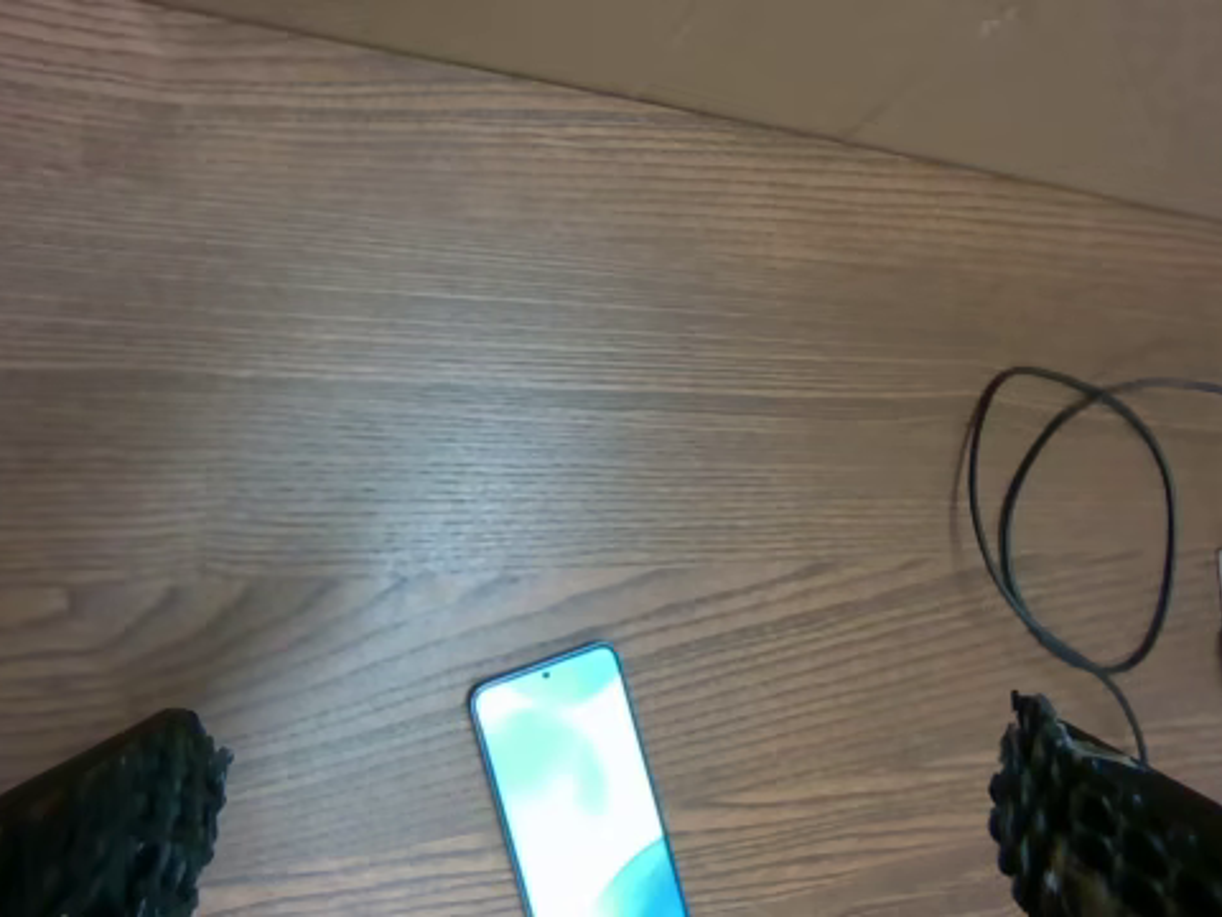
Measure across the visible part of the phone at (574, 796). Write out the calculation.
Real size ~ 7.4 cm
Opposite edges: (499, 817), (646, 777)
Apparent size = sqrt((646 - 499)**2 + (817 - 777)**2) = 152 px
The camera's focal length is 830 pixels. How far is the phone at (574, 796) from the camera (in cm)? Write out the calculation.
Depth = focal length * real size / apparent size = 830 * 7.4 / 152 = 40.4 cm
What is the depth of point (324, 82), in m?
0.390
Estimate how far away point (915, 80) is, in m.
0.447
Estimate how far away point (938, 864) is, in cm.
48.3
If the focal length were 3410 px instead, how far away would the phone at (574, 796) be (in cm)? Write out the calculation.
Depth = focal length * real size / apparent size = 3410 * 7.4 / 152 = 166.0 cm
